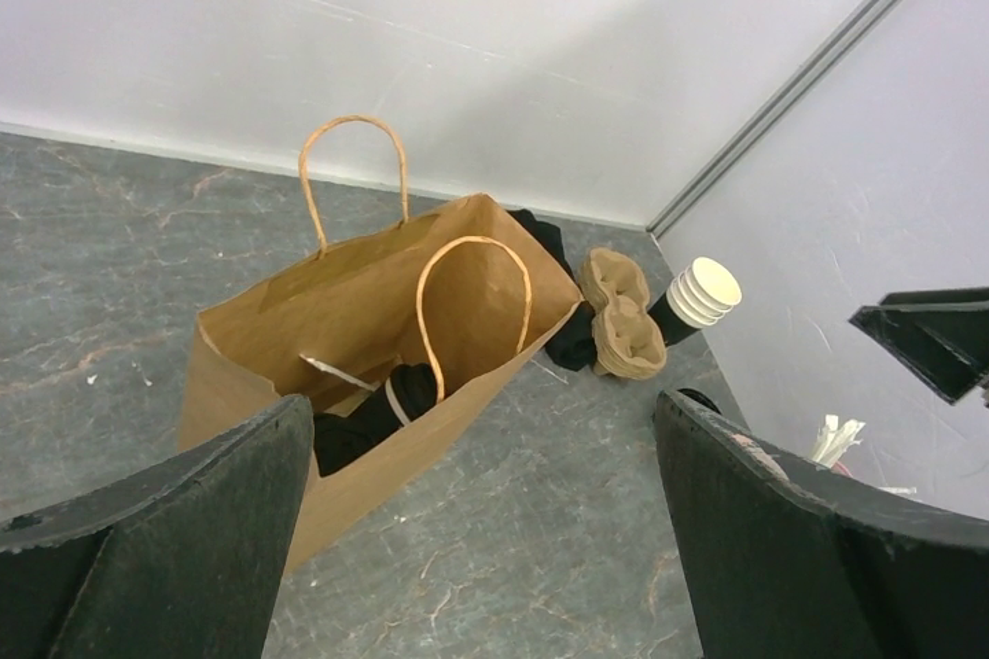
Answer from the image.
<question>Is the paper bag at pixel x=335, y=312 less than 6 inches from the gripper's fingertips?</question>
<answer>No</answer>
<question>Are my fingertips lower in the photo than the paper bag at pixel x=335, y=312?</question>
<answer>Yes</answer>
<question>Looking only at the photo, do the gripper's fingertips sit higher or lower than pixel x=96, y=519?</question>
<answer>Higher</answer>
